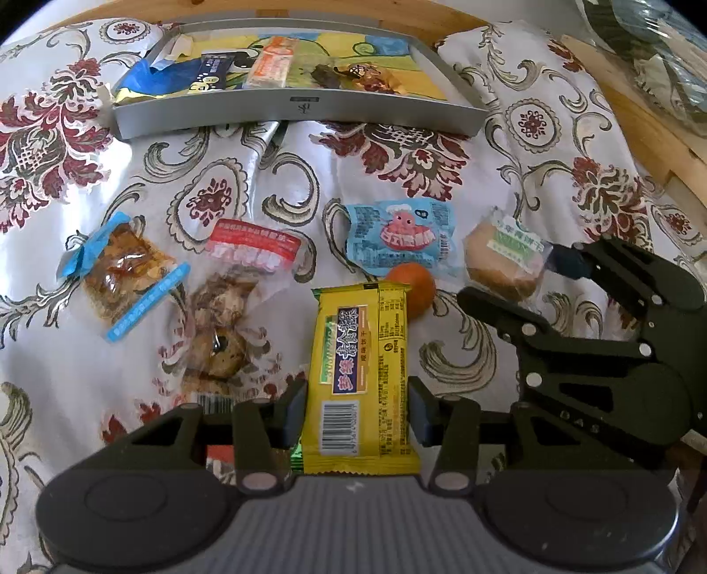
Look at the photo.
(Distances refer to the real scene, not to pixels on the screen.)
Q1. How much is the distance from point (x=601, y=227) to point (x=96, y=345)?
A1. Approximately 41.8 cm.

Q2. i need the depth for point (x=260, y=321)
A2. About 19.8 cm.

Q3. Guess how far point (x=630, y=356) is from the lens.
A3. Looks like 10.8 cm.

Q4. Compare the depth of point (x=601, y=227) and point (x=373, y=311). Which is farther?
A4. Point (x=601, y=227) is deeper.

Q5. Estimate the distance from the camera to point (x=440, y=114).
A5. Around 25.7 cm.

